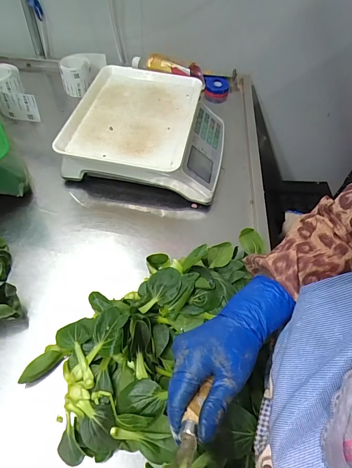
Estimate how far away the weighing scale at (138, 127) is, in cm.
62.8
